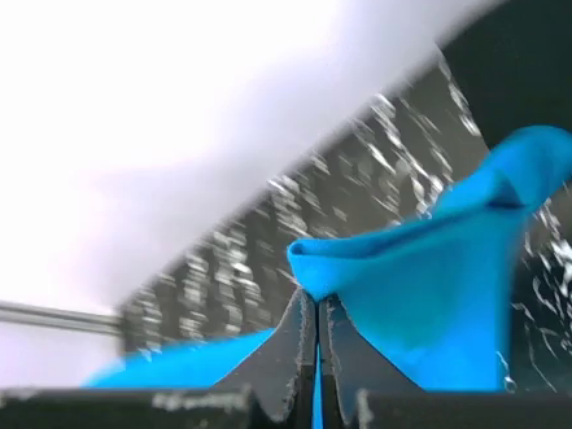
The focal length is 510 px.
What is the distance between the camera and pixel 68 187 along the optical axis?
2.553ft

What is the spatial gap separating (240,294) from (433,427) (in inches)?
33.36

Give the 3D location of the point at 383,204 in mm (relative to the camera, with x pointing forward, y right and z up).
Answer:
(716, 139, 15)

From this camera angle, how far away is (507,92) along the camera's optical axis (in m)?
0.586

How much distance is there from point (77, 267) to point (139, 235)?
5.59 inches

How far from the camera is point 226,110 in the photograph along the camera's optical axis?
28.70 inches

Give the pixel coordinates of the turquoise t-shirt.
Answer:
[448, 271]

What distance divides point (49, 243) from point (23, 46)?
38.7 centimetres

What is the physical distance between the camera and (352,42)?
2.228ft

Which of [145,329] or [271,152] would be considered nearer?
[271,152]

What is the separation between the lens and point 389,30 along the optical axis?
0.677 m

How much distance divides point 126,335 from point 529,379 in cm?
81.4

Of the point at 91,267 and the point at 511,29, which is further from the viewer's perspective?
the point at 91,267

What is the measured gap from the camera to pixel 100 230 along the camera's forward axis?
0.878m

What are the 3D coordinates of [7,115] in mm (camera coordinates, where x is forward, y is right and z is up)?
(653, -342, 121)

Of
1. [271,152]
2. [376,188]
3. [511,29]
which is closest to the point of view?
[511,29]

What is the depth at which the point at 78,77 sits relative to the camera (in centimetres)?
63.2

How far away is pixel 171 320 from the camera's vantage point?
97.5 cm
